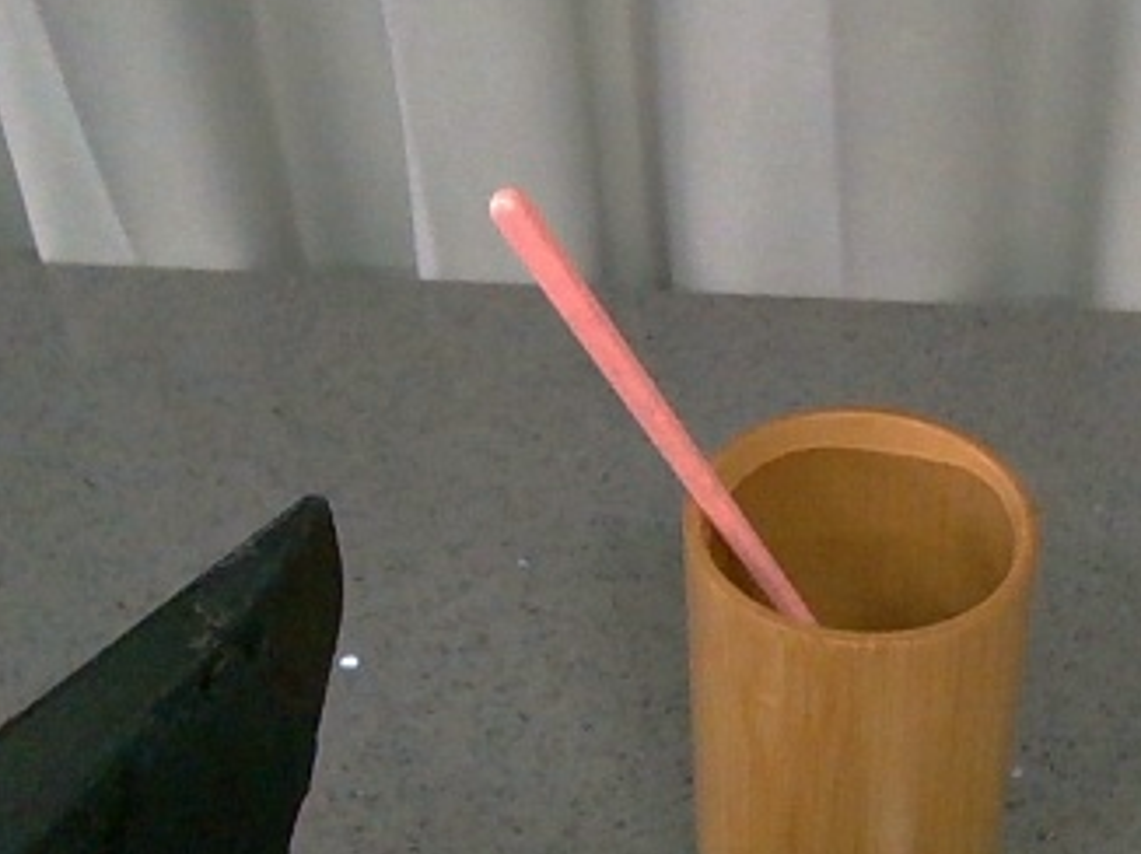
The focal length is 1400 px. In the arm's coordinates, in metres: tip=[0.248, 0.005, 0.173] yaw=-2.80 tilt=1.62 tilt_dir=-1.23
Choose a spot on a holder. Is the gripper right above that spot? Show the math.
Holder: at (859, 757)
Spot straight below the gripper: below the picture
Error right in the picture ≈ 0.005 m
Error up in the picture ≈ 0.140 m
Picture right, in the arm's axes = (cos(yaw), sin(yaw)) = (cos(-2.80), sin(-2.80)) = (-0.942, -0.335)
Picture up, in the arm's axes = (-sin(yaw), cos(yaw)) = (0.335, -0.942)
Move = error right × picture right + error up × picture up = 0.005 × (-0.942, -0.335) + 0.140 × (0.335, -0.942) = (0.042, -0.134) m
Target = tip + move = (0.248, 0.005) + (0.042, -0.134) = (0.290, -0.129) m
Length of the move = √(0.042² + (-0.134)²) = 0.140 m
Lined up (within 0.02 m)? 0.140 ≥ 0.02, so no
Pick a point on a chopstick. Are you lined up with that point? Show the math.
Chopstick: at (649, 404)
Spot straight below the gripper: below the picture
Error right in the picture ≈ -0.039 m
Error up in the picture ≈ 0.177 m
Picture right, in the arm's axes = (cos(yaw), sin(yaw)) = (cos(-2.80), sin(-2.80)) = (-0.942, -0.335)
Picture up, in the arm's axes = (-sin(yaw), cos(yaw)) = (0.335, -0.942)
Move = error right × picture right + error up × picture up = -0.039 × (-0.942, -0.335) + 0.177 × (0.335, -0.942) = (0.096, -0.154) m
Target = tip + move = (0.248, 0.005) + (0.096, -0.154) = (0.344, -0.149) m
Length of the move = √(0.096² + (-0.154)²) = 0.181 m
Lined up (within 0.02 m)? 0.181 ≥ 0.02, so no
